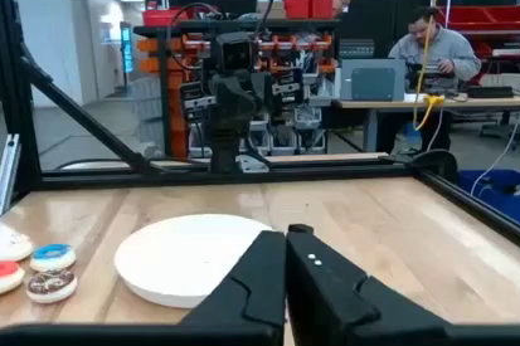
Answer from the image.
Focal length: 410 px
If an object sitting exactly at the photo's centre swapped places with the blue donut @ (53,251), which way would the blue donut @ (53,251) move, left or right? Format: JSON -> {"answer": "right"}
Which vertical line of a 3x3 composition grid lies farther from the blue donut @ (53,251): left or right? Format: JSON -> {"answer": "right"}
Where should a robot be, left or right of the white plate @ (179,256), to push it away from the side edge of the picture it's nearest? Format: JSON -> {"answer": "left"}
